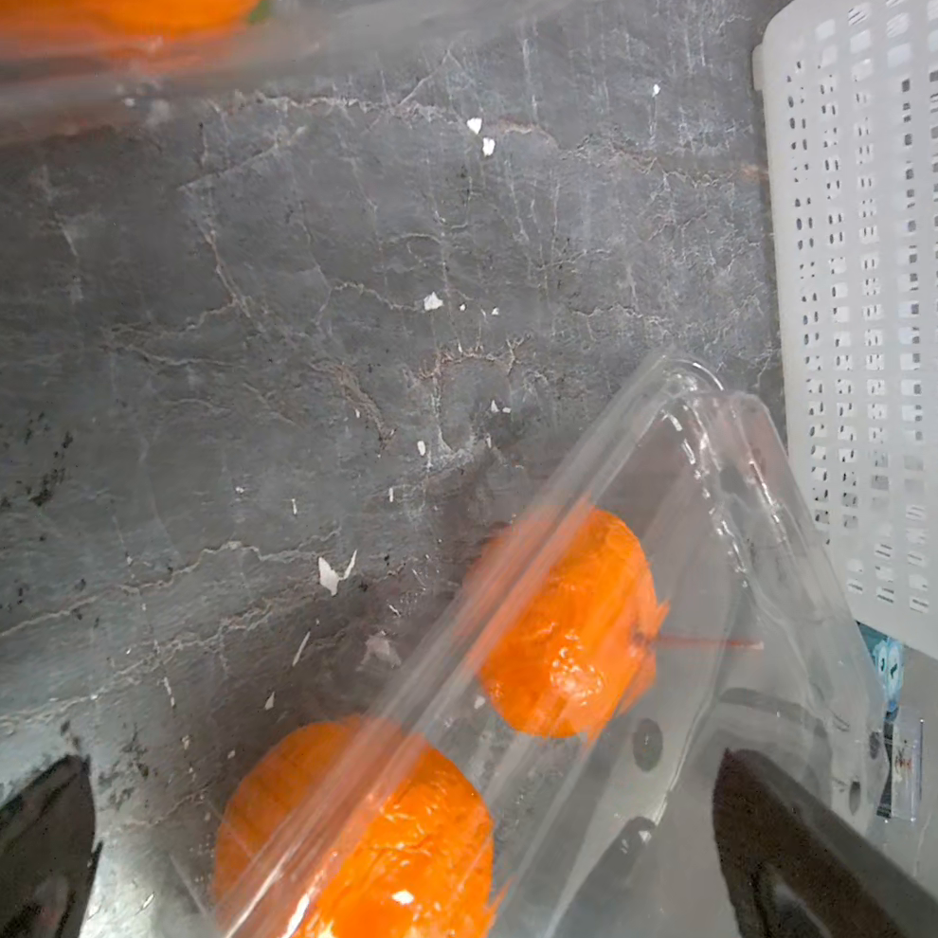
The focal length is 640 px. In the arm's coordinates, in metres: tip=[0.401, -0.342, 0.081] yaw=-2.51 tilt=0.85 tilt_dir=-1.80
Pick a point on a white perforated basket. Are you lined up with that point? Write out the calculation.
White perforated basket: at (934, 62)
Spot straight below the gripper: (227, 694)
Error right in the picture ~ 0.240 m
Error up in the picture ~ 0.190 m
Picture right, in the arm's axes = (cos(yaw), sin(yaw)) = (cos(-2.51), sin(-2.51)) = (-0.807, -0.590)
Picture up, in the arm's axes = (-sin(yaw), cos(yaw)) = (0.590, -0.807)
Move = error right * picture right + error up * picture up = 0.240 * (-0.807, -0.590) + 0.190 * (0.590, -0.807) = (-0.082, -0.295) m
Target = tip + move = (0.401, -0.342) + (-0.082, -0.295) = (0.319, -0.637) m
Length of the move = sqrt((-0.082)**2 + (-0.295)**2) = 0.306 m
Lined up (within 0.02 m)? 0.306 >= 0.02, so no
